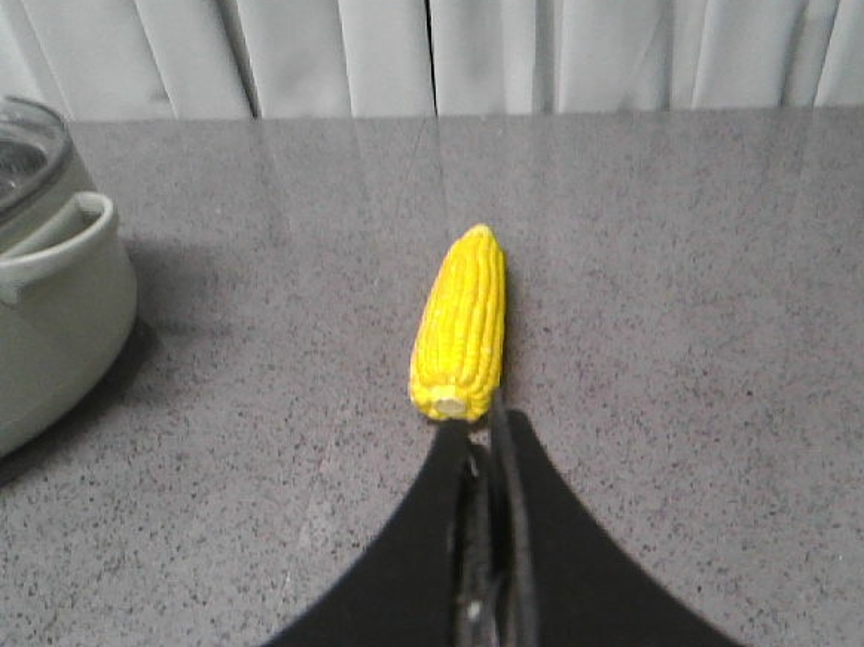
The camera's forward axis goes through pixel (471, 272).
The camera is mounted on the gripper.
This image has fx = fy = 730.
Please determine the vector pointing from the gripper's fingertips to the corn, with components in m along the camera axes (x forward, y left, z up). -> (0.285, 0.011, -0.011)
